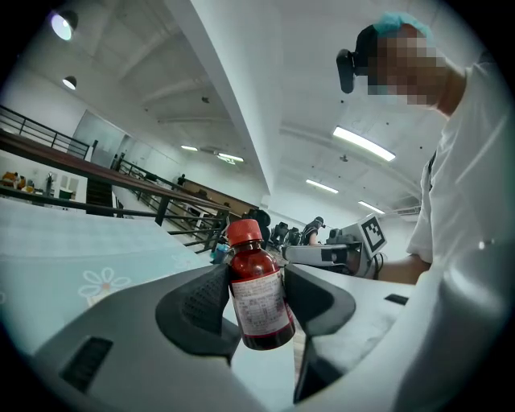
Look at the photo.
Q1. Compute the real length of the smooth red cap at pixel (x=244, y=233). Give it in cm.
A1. 2.9 cm

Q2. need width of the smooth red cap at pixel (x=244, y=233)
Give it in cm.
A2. 1.8 cm

